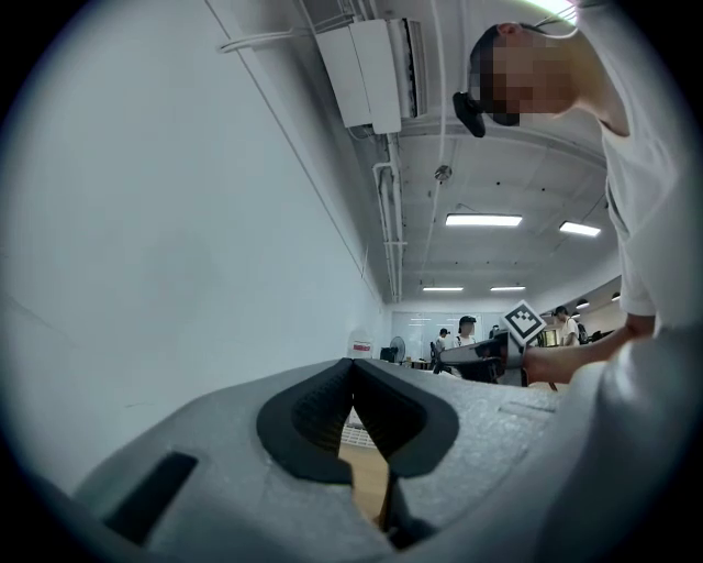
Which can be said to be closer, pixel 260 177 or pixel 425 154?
pixel 260 177

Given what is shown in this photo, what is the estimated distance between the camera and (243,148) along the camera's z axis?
0.511 m

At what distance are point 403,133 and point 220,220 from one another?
221.6cm

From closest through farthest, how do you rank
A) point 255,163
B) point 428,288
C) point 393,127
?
point 255,163, point 393,127, point 428,288

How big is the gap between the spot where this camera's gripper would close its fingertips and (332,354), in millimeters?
1566

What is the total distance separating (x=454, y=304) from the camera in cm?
536.1

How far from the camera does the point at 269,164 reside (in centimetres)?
67.2

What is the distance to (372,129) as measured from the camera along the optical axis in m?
1.223

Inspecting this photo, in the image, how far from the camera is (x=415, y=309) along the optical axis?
5658 mm

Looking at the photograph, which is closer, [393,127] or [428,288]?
[393,127]

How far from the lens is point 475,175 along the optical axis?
208.0 centimetres

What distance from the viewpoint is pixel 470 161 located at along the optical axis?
6.172 ft

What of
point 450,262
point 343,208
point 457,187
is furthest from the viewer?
point 450,262

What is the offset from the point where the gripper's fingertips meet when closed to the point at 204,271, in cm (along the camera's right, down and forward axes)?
(-50.0, -8.0, 33.5)

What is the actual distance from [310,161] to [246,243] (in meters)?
0.788

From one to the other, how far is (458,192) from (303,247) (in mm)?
2982

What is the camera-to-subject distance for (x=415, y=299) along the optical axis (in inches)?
227.21

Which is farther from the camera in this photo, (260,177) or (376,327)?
(376,327)

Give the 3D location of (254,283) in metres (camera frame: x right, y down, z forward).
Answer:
(-0.427, 0.018, 0.660)

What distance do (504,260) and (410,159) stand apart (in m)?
4.607

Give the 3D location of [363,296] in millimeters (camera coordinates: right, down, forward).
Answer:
(174, 289, 2725)

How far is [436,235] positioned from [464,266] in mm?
2049

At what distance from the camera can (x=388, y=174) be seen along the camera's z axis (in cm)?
170.7

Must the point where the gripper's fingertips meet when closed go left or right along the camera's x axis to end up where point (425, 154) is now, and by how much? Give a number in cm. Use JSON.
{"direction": "right", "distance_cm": 105.3}

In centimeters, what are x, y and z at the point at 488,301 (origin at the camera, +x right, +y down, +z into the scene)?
(495.0, 83.8, 503.2)

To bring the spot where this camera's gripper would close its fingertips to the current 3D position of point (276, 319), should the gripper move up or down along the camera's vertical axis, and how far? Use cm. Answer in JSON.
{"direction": "down", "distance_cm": 15.6}

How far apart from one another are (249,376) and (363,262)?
226.1 centimetres
